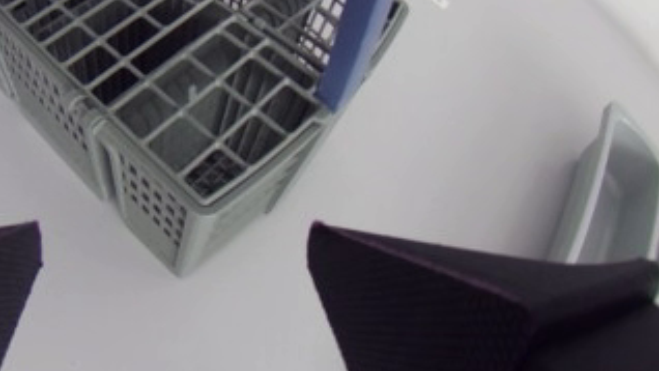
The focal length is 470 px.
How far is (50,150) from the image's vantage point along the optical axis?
24.8 centimetres

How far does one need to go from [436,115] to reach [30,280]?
0.316 metres

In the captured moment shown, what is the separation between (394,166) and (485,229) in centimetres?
8.4

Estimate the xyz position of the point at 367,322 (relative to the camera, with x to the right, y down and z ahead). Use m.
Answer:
(0.009, 0.029, 0.097)

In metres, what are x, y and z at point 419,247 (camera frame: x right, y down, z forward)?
(0.018, 0.012, 0.089)

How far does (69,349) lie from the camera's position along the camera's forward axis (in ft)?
0.695

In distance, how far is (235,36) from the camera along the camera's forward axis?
0.178 metres

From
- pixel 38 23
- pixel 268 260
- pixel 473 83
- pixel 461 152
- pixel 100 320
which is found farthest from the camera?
pixel 473 83

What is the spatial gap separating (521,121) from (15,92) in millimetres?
393

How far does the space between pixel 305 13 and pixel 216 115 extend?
60 mm

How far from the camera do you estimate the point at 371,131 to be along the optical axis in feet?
1.094

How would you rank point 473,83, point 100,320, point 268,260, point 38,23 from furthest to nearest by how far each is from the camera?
1. point 473,83
2. point 268,260
3. point 100,320
4. point 38,23

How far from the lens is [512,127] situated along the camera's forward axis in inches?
15.21

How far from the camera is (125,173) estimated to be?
17.5 cm

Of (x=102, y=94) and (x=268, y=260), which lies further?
(x=268, y=260)

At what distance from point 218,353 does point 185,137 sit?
0.132m

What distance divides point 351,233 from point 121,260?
182 millimetres

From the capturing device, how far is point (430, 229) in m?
0.317

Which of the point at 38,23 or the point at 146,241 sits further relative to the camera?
the point at 146,241

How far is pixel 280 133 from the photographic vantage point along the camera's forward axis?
0.538ft

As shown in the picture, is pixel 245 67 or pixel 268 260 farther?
pixel 268 260

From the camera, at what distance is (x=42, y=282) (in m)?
0.219

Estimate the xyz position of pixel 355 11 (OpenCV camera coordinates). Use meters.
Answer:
(0.010, -0.053, 0.140)
